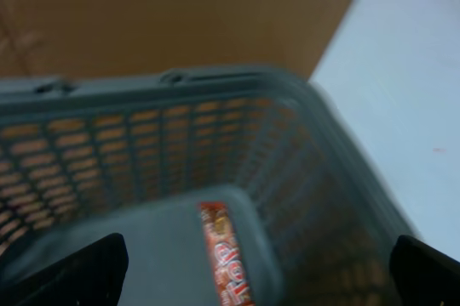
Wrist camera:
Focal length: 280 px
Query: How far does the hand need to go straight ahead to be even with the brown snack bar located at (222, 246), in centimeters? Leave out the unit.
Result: 26.7
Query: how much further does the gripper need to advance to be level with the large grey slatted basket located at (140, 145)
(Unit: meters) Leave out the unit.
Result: 0.240
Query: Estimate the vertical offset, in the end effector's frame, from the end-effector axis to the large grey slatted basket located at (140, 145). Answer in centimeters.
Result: 7.0 down
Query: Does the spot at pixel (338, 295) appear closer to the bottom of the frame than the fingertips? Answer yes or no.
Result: Yes.
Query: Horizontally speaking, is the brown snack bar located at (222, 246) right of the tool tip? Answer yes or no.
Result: No.
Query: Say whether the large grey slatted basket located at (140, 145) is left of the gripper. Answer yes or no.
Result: Yes.
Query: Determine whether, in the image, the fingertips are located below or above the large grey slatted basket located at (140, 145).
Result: Below.
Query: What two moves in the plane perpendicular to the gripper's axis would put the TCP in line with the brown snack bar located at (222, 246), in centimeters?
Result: 5.7 left, 26.4 down
